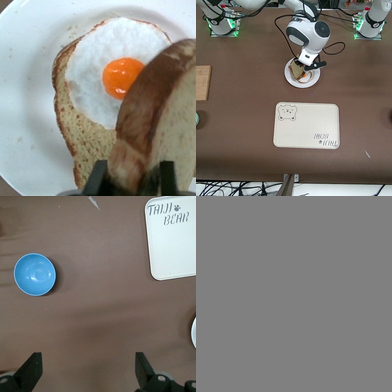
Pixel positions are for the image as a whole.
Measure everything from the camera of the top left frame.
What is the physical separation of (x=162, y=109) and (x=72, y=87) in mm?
124

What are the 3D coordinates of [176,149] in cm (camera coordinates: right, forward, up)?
(4.4, 16.7, -2.9)

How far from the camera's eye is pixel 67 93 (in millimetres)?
255

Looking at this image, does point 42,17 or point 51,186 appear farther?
point 51,186

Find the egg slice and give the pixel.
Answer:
[108, 96]

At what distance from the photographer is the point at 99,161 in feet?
0.54

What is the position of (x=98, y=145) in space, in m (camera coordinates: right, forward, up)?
(0.001, 0.266, -0.040)

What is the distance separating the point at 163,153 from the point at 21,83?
14.6 cm

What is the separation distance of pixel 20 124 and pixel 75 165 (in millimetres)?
57

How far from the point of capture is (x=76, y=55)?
241 mm

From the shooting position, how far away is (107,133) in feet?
0.86

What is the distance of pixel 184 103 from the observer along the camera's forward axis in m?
0.15

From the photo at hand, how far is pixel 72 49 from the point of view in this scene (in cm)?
24.4

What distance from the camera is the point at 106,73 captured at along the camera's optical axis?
0.768 feet

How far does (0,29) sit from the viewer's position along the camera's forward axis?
23.3 centimetres

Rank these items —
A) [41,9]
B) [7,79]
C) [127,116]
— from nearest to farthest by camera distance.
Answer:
[127,116] → [41,9] → [7,79]

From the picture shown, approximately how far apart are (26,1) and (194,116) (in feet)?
0.47

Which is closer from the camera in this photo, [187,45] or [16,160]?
[187,45]
